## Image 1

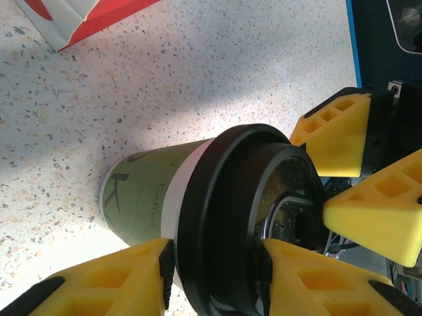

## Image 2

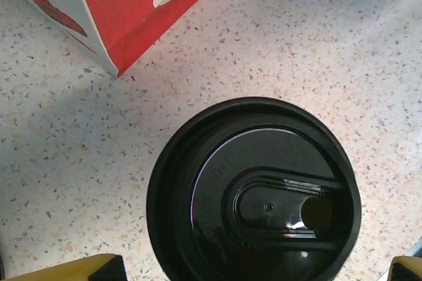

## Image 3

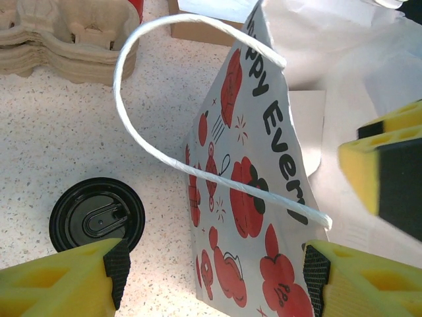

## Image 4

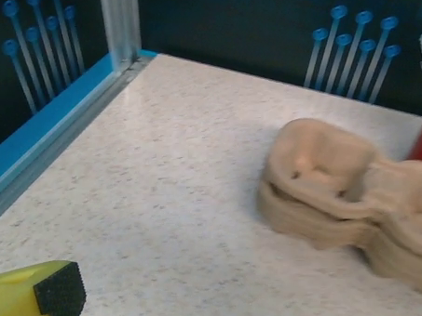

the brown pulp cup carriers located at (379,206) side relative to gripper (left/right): right
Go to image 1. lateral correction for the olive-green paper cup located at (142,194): left 0.03 m
